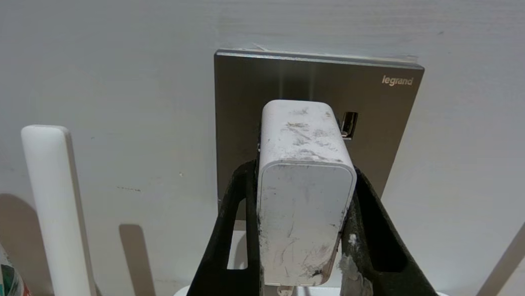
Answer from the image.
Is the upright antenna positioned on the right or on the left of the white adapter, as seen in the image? left
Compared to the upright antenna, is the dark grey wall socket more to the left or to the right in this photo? right
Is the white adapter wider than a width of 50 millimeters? no
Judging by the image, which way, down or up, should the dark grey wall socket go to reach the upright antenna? down
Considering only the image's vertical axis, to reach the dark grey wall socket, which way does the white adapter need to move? up
